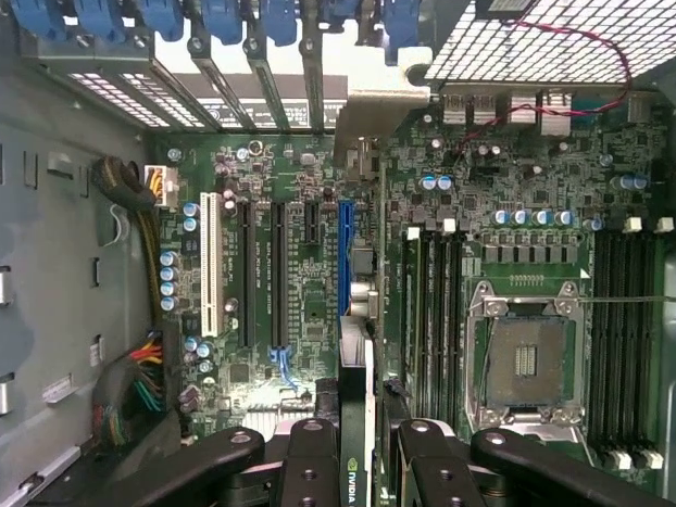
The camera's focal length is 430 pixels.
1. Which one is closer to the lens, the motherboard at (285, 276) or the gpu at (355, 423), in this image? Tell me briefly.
The gpu is nearer the lens.
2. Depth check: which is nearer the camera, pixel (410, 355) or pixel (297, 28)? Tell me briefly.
Pixel (297, 28) is nearer.
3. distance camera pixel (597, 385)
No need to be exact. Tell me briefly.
That's 0.27 m.
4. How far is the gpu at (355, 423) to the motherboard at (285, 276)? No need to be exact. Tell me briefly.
Approximately 0.15 m.
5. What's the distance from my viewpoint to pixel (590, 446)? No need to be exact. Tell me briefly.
About 0.27 m from the camera.
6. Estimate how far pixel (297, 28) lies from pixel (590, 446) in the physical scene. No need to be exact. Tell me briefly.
That's roughly 0.30 m.
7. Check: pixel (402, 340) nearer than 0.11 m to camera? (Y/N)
N
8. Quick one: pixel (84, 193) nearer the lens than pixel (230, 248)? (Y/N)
Y
